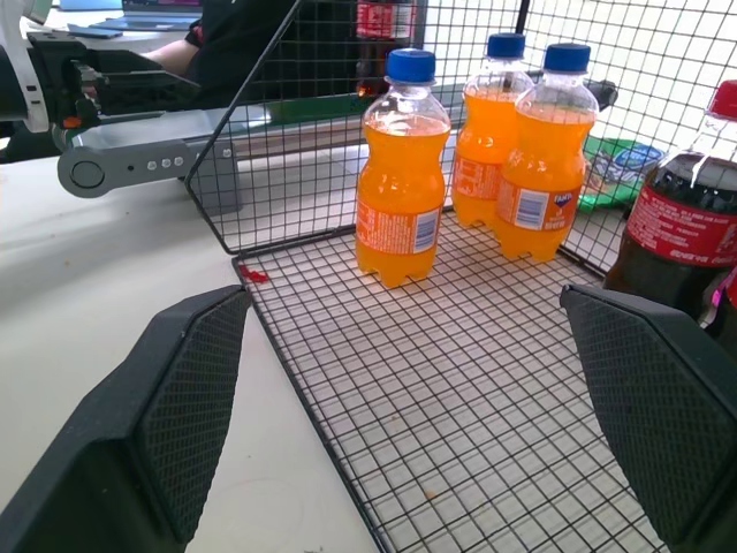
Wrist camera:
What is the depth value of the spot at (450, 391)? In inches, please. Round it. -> 11 inches
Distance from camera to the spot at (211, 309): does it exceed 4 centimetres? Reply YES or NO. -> YES
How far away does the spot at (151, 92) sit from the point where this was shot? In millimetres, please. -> 373 millimetres
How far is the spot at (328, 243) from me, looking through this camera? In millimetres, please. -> 403 millimetres
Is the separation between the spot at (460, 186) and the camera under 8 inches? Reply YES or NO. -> NO
